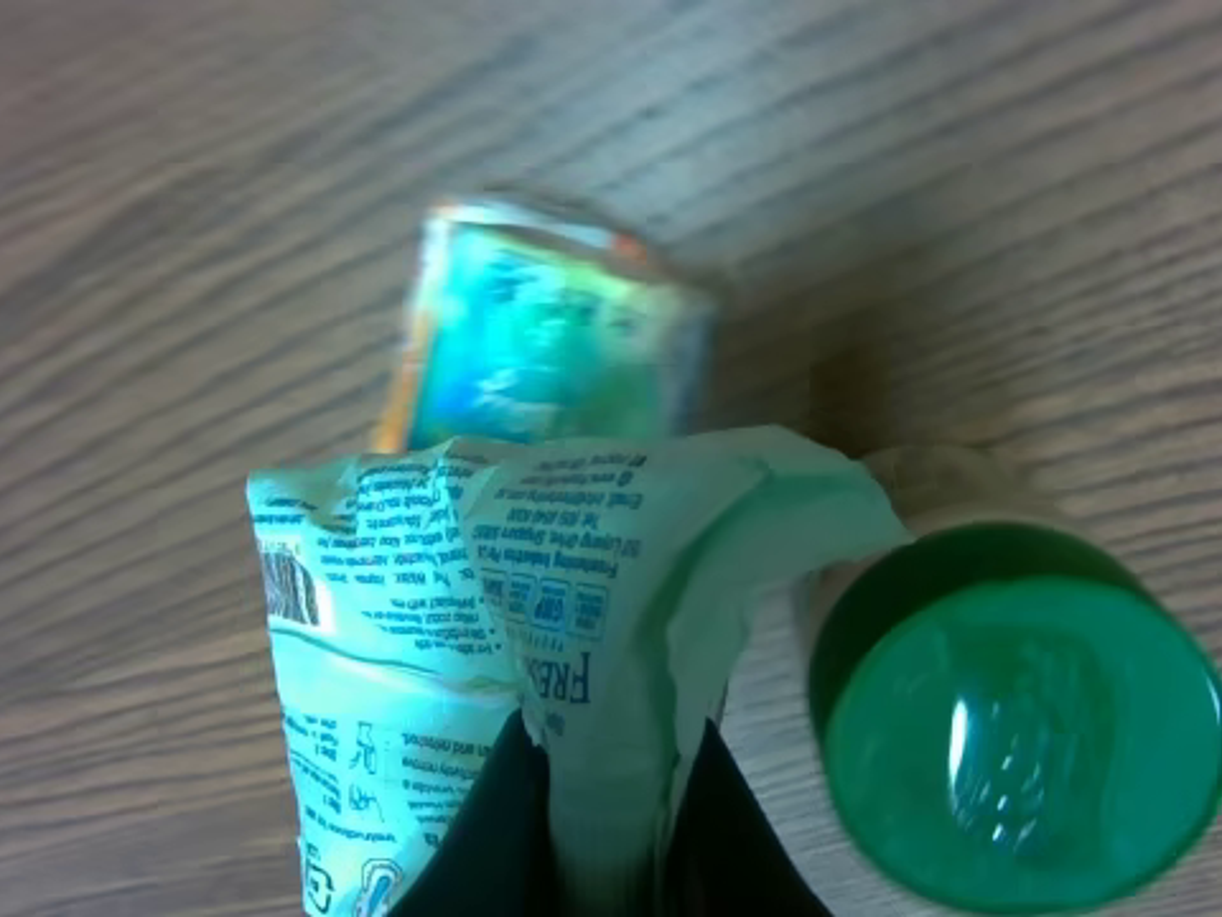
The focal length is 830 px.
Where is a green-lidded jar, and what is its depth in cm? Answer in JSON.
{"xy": [1022, 722], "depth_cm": 13.3}
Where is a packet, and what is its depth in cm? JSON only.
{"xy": [502, 576], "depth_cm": 8.8}
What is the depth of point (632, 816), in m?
0.074
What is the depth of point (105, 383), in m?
0.224
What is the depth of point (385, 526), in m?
0.110
